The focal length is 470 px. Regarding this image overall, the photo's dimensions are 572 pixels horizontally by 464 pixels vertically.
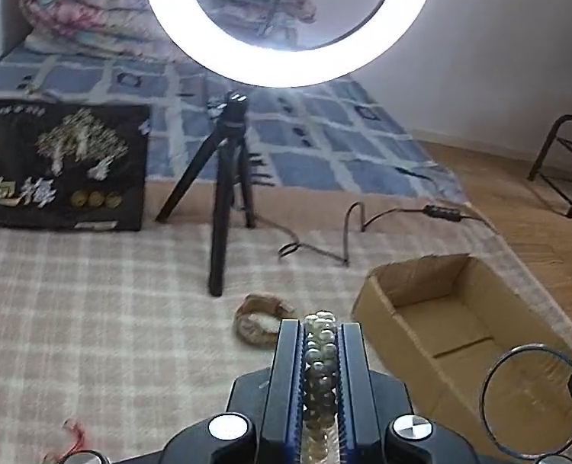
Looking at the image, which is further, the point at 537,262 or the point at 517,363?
the point at 537,262

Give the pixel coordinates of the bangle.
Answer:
[532, 399]

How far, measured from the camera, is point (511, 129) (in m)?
2.087

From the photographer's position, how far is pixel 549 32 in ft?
5.870

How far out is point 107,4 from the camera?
38.31 inches

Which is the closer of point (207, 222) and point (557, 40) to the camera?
point (207, 222)

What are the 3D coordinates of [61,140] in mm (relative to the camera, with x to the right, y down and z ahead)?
(-241, -95, 455)

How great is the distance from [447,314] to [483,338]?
0.054 meters

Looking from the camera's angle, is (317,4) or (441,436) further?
(317,4)

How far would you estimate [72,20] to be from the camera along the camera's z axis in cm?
95.6

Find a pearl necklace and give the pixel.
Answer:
[319,383]

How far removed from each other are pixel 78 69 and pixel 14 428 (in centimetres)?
86.7

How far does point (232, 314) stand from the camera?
0.468 meters

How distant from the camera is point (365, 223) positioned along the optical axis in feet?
2.189

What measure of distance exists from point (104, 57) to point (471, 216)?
0.911 meters

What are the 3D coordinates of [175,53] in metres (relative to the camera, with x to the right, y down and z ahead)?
(-0.284, -0.449, 1.111)

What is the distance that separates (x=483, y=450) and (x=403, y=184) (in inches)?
22.99

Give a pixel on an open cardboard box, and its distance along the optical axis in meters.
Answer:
(436, 283), 0.541 meters

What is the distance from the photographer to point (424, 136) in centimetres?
201.8

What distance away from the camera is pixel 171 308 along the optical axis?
45.5 cm
